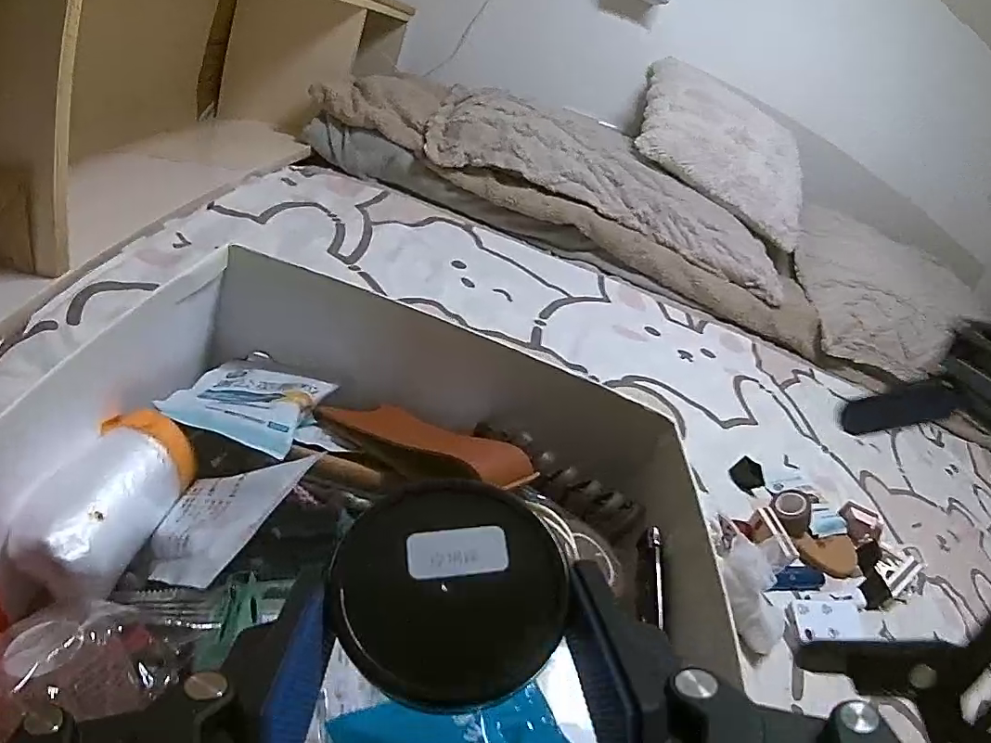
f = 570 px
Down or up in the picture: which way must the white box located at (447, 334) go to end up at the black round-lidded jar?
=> down
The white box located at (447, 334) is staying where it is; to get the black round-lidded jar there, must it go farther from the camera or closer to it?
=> farther
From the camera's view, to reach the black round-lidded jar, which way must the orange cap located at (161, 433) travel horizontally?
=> right
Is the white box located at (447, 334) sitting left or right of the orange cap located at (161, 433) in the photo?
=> right
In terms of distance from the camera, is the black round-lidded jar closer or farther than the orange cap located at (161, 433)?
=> closer
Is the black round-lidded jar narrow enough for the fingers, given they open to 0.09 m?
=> yes
